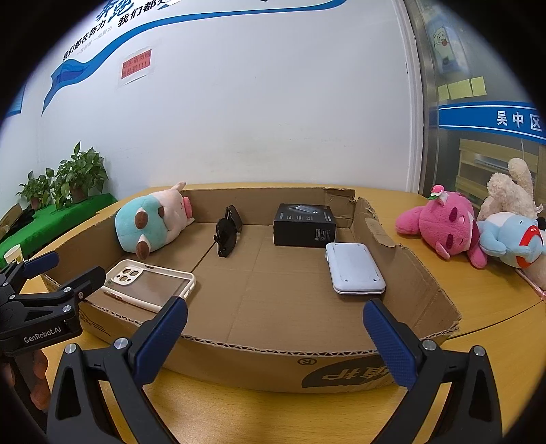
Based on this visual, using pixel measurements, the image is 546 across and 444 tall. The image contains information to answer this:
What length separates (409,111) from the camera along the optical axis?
68.3cm

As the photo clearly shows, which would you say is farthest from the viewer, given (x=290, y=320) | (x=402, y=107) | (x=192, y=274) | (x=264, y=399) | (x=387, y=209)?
(x=402, y=107)

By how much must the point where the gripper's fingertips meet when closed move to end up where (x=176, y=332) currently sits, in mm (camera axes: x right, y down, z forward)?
(-50, 11, -41)

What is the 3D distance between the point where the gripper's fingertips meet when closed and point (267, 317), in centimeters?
9.8

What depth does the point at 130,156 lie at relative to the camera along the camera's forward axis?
0.901m

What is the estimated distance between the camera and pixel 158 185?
3.169 ft

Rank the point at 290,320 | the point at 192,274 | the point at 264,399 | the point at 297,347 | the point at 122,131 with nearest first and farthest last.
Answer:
the point at 264,399
the point at 297,347
the point at 290,320
the point at 192,274
the point at 122,131

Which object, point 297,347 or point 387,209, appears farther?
point 387,209

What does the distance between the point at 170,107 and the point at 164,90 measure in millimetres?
113

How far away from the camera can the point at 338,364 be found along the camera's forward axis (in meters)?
0.100

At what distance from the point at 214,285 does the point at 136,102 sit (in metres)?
1.138

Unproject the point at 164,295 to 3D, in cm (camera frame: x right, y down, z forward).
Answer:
(-14.1, 7.4, 23.6)

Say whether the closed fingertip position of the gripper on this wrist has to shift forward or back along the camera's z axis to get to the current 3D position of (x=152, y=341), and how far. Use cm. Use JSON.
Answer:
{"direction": "back", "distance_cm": 6.4}

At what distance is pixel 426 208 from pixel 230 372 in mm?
430

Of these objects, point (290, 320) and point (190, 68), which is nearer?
point (290, 320)

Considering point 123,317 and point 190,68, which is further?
point 190,68

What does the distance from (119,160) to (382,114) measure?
4.554ft

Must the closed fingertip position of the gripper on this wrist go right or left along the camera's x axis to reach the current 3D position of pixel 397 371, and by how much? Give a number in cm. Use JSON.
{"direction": "right", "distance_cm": 4.7}

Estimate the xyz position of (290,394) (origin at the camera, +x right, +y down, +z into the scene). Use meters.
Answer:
(0.013, 0.128, 0.136)

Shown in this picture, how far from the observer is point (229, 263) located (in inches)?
12.17

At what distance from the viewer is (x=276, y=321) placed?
0.208m

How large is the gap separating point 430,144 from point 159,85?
4.363 ft

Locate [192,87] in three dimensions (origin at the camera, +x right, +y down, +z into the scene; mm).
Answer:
(-382, -690, 739)

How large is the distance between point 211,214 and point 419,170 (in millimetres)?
927

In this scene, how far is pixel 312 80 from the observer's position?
69.3 centimetres

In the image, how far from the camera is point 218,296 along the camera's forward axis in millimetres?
242

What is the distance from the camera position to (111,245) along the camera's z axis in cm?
29.0
